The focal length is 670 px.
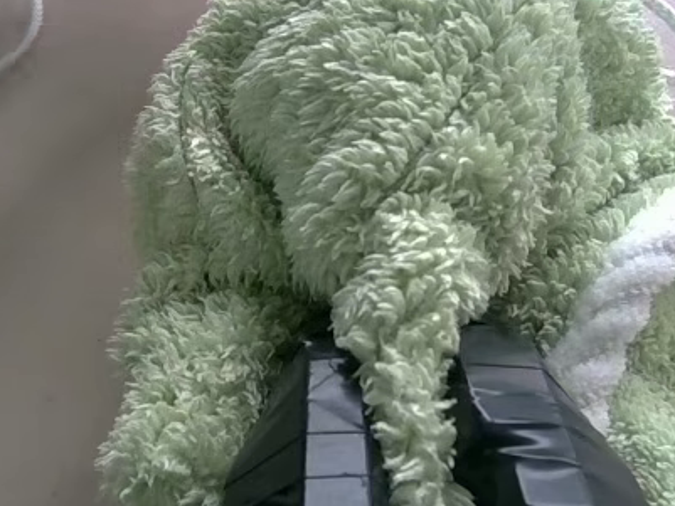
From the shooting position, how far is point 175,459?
7.6 centimetres

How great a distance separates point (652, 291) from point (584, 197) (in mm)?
15

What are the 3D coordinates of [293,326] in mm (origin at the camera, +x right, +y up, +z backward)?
(-6, -10, -88)

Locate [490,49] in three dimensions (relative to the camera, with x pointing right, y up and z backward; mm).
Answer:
(20, 26, -86)

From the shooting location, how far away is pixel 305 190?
0.271ft

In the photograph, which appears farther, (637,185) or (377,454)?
(637,185)

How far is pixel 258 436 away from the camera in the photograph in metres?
0.07

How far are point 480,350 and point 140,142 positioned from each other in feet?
0.20

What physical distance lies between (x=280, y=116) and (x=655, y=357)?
6.4cm

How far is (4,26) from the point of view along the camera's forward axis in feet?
0.74

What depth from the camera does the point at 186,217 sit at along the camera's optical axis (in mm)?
97

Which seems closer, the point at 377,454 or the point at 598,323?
the point at 377,454

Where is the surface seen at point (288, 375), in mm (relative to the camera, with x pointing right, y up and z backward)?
(-5, -14, -73)

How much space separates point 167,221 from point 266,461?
4.7 cm

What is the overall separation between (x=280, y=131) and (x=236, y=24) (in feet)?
0.07

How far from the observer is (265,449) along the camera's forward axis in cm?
6.4

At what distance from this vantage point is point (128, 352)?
0.09 m

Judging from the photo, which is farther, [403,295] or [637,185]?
[637,185]

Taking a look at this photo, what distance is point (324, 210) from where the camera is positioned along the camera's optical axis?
80 mm

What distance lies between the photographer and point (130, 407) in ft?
0.28
